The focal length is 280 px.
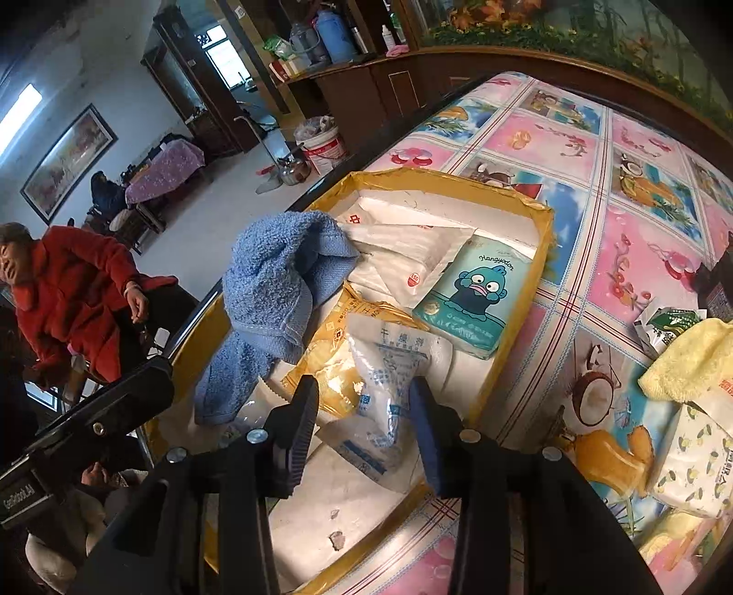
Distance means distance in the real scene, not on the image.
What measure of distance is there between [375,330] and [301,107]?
2.06 m

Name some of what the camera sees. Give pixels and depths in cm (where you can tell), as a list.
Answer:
- blue towel (270, 293): 17.5 cm
- green wrapper (669, 325)
- white desiccant bag (390, 380): 13.3 cm
- lemon-print pack (692, 467)
- yellow snack packet (328, 366): 15.6 cm
- teal tissue pack (472, 298): 15.7 cm

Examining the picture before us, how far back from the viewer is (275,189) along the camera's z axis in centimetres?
199.3

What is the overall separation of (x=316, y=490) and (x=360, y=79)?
154.0 centimetres

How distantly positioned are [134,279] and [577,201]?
110.4 centimetres

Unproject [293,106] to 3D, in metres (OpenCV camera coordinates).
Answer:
(-0.500, -1.458, 1.592)

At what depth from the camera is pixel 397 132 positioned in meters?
0.32

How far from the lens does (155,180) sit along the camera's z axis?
230.9 cm

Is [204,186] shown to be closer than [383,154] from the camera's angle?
No

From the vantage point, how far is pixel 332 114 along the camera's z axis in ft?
4.55

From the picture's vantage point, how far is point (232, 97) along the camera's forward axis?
7.991ft

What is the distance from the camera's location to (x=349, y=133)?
146.8 centimetres

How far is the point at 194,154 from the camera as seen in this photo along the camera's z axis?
2.52 meters

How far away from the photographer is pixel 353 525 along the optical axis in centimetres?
12.5

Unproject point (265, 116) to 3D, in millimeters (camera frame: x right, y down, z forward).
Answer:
(-1311, -2594, 2945)

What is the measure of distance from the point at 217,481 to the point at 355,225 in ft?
0.58

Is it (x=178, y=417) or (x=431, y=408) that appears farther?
(x=178, y=417)

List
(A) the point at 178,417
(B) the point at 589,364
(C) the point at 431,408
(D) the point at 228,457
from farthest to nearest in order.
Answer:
(A) the point at 178,417 > (B) the point at 589,364 > (C) the point at 431,408 > (D) the point at 228,457
